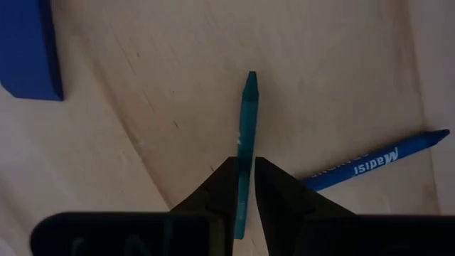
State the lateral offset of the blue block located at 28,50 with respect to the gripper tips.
9.2 cm to the left
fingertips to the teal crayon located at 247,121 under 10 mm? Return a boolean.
False
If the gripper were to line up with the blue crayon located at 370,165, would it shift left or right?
Right
